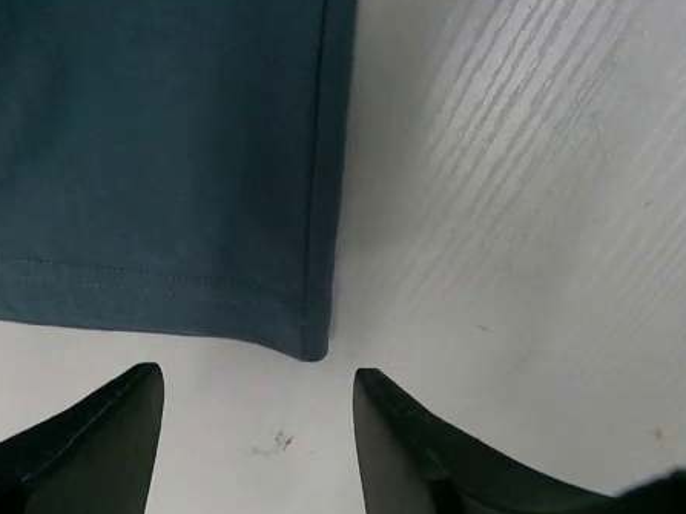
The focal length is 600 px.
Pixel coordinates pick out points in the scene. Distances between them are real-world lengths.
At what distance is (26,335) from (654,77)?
20.1 centimetres

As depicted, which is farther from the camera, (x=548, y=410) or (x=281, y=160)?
(x=548, y=410)

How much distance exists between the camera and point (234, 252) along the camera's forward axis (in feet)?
0.582

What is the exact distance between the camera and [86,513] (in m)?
0.087

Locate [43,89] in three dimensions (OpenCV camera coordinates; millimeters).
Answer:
(-80, -45, 156)

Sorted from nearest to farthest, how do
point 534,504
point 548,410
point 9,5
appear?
point 534,504
point 9,5
point 548,410

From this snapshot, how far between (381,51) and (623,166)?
0.069 m

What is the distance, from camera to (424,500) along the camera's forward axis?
82mm

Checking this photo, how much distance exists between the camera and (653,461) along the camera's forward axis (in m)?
0.211

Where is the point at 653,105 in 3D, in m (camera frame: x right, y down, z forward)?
(0.074, -0.036, 0.156)

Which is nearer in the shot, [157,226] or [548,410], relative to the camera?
[157,226]

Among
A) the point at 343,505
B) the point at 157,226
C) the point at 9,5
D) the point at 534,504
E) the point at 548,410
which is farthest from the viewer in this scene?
the point at 343,505

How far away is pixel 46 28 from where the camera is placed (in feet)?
0.489

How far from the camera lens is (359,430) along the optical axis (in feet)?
0.460

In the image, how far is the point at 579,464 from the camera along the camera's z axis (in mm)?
214

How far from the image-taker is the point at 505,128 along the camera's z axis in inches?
6.30

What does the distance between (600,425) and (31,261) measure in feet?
0.638

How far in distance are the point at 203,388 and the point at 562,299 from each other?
12.0cm

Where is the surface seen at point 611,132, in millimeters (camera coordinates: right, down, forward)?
(67, -31, 160)

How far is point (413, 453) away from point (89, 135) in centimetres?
12.5

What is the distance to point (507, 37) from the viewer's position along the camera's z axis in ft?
0.492

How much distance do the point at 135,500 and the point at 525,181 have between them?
126 millimetres

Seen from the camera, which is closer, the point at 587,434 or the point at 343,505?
the point at 587,434
